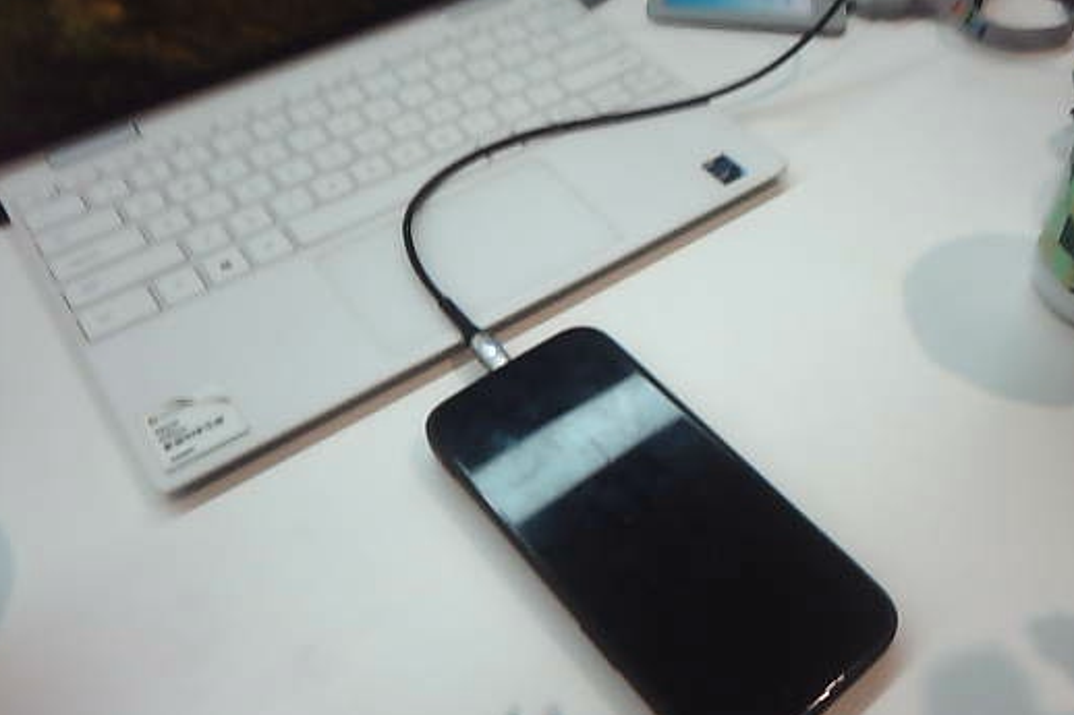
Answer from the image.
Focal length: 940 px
Query: Estimate depth: the black phone seen at (720, 602).
Result: 29.4 cm.
Query: Length of the black phone seen at (720, 602) (longest side)?
Result: 16.2 cm.
